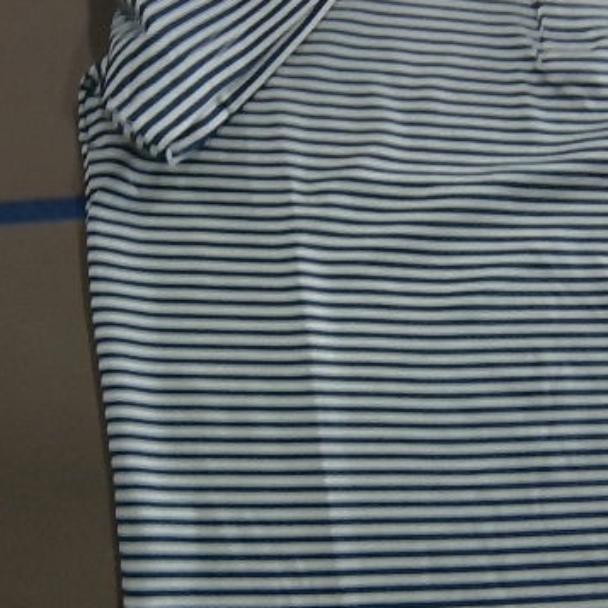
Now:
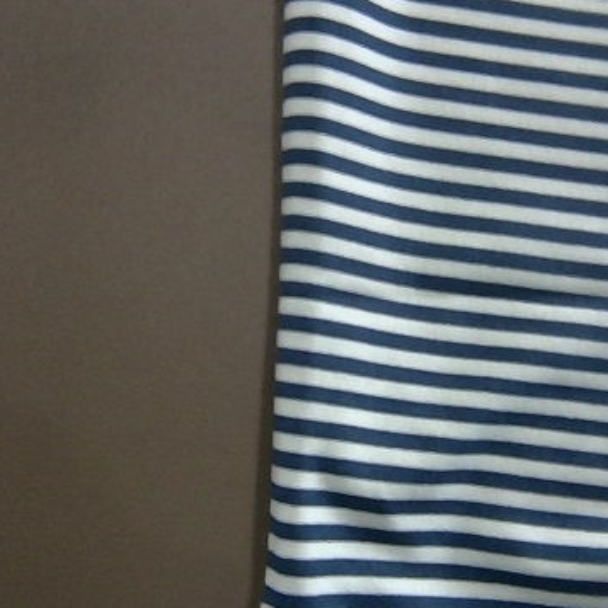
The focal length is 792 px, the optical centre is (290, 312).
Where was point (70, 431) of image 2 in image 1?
out of view
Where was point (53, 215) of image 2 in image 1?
out of view
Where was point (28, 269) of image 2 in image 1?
out of view
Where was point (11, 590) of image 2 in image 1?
out of view
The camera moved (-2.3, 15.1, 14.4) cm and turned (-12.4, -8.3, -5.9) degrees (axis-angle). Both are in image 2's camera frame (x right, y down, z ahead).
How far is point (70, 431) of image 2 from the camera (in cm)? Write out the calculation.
Match in image 1: out of view, so can't triangulate
Depth by eye ≈ 15.1 cm
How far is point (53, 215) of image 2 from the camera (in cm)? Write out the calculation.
Match in image 1: out of view, so can't triangulate
Depth by eye ≈ 15.2 cm
